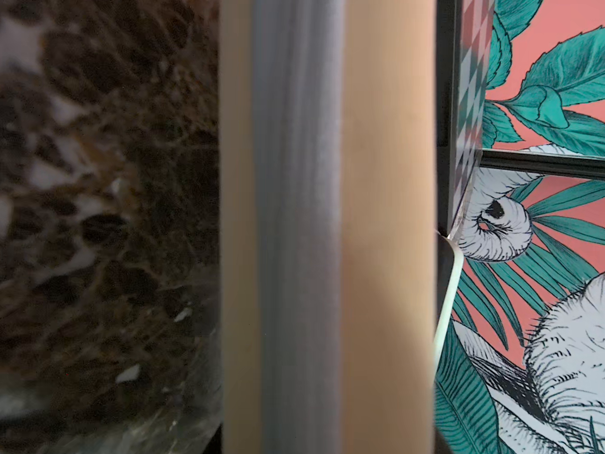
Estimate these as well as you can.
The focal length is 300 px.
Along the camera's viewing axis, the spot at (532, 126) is 0.602 metres out.
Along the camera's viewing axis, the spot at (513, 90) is 0.543 metres out.
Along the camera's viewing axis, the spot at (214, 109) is 0.094 metres out.
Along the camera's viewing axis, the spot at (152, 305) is 0.091 metres out.
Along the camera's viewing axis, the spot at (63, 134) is 0.066 metres out.
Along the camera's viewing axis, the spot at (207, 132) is 0.094 metres out.
